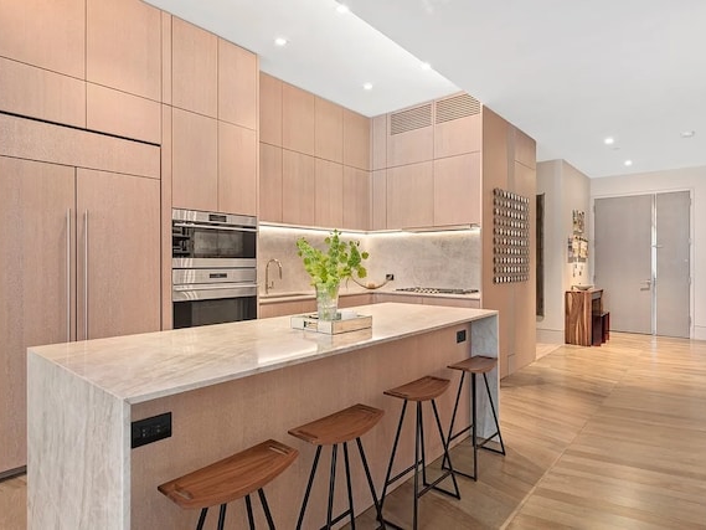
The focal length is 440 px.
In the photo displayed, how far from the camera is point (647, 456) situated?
3.03 meters

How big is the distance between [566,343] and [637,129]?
3.26m

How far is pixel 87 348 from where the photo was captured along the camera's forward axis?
6.06 ft

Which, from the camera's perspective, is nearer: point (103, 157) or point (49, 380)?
point (49, 380)

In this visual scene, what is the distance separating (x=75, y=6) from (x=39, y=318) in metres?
1.98

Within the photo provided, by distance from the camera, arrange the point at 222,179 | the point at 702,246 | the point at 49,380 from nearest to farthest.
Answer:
the point at 49,380
the point at 222,179
the point at 702,246

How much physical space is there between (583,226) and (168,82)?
7.19m

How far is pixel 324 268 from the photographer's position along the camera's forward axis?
224cm

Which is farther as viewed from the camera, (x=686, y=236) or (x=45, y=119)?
(x=686, y=236)

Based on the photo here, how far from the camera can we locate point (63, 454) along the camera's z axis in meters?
1.48

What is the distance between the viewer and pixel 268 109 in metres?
4.46

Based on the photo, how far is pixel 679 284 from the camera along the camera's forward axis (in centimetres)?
736

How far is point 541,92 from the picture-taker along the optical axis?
13.6ft

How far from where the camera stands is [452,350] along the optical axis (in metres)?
3.11

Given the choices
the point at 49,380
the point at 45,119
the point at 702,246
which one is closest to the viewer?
the point at 49,380

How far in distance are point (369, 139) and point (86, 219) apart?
3.66 meters

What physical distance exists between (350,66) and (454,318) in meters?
2.63

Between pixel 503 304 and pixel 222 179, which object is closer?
pixel 222 179

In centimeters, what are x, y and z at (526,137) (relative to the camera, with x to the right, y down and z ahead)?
(220, -162, 557)

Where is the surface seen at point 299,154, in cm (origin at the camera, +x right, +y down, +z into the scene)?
(-58, -120, 482)

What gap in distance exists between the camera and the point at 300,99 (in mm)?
4798

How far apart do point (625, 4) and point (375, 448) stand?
3.06 metres

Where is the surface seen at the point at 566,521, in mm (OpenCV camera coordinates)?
(1101, 1324, 2262)
